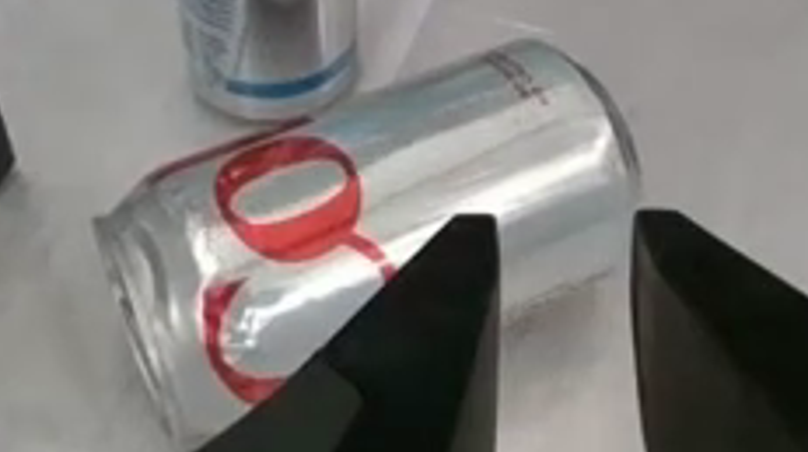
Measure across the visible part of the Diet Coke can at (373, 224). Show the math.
Real size ≈ 12.2 cm
Edges: (126, 324), (622, 125)
Apparent size = √((622 - 126)² + (324 - 125)²) = 534 px
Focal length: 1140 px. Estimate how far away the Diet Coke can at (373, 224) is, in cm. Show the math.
Depth = focal length × real size / apparent size = 1140 × 12.2 / 534 = 26.0 cm
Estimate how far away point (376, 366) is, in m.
0.07
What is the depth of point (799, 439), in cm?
6.4
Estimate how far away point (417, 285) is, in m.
0.09
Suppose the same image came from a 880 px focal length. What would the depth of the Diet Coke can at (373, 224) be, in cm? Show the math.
Depth = focal length × real size / apparent size = 880 × 12.2 / 534 = 20.1 cm
